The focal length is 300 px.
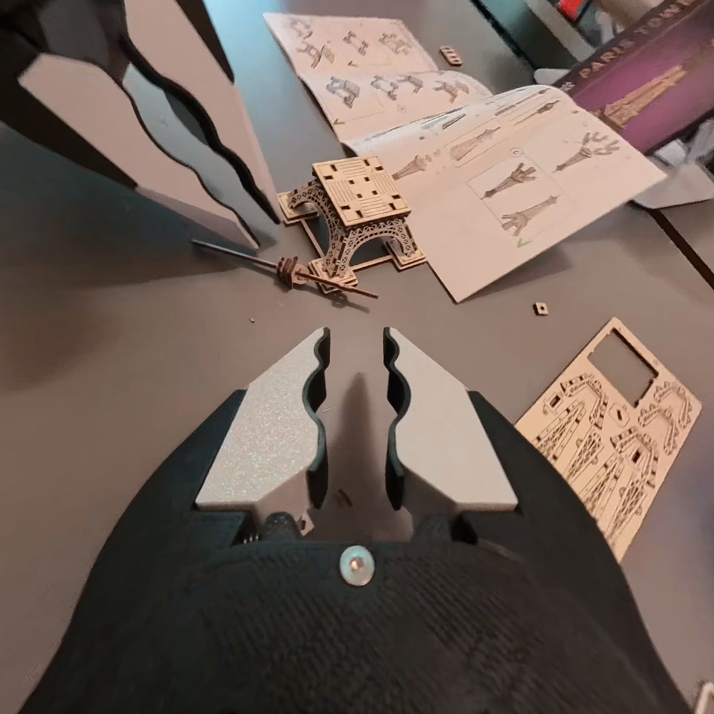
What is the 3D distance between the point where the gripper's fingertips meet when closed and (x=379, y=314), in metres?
0.049

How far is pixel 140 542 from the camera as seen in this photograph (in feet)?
0.184

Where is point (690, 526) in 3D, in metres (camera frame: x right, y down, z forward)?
(0.214, 0.109, 0.192)

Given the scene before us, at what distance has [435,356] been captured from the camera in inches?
7.70

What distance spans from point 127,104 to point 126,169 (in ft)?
0.078

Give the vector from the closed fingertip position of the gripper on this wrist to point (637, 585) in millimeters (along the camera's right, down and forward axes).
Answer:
(160, 145, 18)

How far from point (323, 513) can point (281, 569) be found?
4.26 inches

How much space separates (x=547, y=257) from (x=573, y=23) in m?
3.494

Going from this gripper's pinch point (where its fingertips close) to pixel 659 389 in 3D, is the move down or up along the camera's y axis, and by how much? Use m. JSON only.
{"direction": "down", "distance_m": 0.039}

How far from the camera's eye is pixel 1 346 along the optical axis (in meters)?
0.143

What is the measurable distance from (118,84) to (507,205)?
0.228m

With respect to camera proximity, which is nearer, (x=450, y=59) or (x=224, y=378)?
(x=224, y=378)

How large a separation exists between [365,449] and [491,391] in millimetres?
93

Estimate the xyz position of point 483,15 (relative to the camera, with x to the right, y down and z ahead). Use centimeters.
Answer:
(17.7, -47.5, 41.7)

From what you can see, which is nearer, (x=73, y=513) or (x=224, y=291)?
(x=73, y=513)

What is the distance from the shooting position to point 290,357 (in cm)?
10.8

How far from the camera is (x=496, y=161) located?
22.9cm

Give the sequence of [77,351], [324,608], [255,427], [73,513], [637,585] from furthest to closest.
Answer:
[637,585]
[77,351]
[73,513]
[255,427]
[324,608]

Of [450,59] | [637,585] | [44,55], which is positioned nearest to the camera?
[44,55]

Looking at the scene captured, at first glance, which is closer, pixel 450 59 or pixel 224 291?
pixel 224 291

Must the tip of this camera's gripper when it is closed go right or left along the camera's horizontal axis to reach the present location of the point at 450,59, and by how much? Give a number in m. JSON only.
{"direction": "right", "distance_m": 0.105}

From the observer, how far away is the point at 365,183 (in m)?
0.185

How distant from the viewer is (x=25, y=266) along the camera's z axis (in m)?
0.158

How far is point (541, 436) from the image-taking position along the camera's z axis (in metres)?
0.189

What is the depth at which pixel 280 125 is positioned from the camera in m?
0.241

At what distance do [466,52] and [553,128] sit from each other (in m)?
0.227

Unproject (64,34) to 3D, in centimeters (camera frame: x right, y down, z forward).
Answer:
(-11.4, -12.5, 11.6)
